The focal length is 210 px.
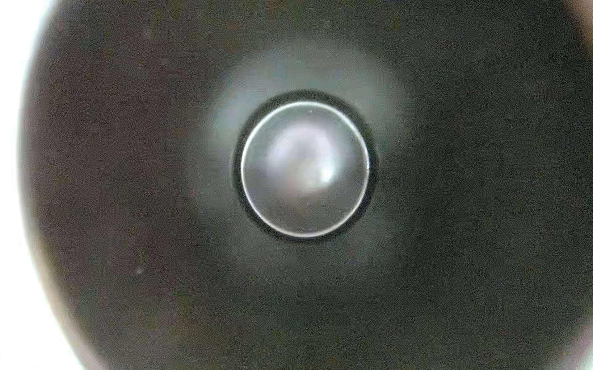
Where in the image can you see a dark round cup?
(304,170)

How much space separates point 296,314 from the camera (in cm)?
8.4

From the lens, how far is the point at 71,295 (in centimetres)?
6.0

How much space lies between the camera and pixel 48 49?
0.188 ft

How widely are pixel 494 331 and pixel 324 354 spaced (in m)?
0.061

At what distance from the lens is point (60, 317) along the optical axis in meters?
0.056

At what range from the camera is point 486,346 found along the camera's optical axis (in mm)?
70

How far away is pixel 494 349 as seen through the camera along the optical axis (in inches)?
2.69

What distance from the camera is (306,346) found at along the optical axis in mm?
68

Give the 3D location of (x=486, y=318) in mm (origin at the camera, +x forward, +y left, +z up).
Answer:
(74, -71, -41)

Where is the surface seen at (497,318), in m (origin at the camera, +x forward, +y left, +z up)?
(0.073, -0.073, -0.040)

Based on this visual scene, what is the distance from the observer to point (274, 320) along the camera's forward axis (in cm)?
9.7
